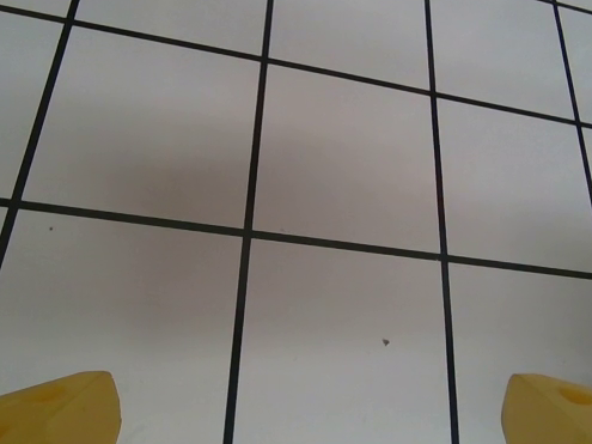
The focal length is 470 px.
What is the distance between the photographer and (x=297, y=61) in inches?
10.30

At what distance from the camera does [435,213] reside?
246 millimetres

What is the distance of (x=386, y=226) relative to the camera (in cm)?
23.7

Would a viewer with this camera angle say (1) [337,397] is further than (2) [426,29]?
No

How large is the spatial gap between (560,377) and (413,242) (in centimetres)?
9.8

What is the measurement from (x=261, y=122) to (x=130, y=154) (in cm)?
6.6

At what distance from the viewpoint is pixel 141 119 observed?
22.9 centimetres

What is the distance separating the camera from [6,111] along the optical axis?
0.707ft

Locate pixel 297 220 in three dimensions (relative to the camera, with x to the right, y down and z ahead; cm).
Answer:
(0.1, -0.1, 22.8)

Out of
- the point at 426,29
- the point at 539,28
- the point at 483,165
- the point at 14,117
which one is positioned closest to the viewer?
the point at 14,117

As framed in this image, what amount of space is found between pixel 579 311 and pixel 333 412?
0.474ft

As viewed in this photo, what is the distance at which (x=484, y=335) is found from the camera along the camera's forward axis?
0.746ft

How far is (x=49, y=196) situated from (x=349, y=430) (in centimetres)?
16.3

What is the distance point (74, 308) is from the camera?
192 mm

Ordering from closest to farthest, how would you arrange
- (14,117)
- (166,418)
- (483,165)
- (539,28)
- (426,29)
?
1. (166,418)
2. (14,117)
3. (483,165)
4. (426,29)
5. (539,28)

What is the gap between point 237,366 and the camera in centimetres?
19.8

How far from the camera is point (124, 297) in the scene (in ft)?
0.650

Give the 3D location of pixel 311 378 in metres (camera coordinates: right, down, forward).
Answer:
(0.007, 0.067, 0.203)

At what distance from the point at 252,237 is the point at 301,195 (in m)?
0.033

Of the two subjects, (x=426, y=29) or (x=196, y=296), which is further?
(x=426, y=29)

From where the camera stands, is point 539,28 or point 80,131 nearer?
point 80,131

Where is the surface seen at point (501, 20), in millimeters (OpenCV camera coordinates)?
(137, -134, 311)

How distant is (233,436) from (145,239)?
9.0cm
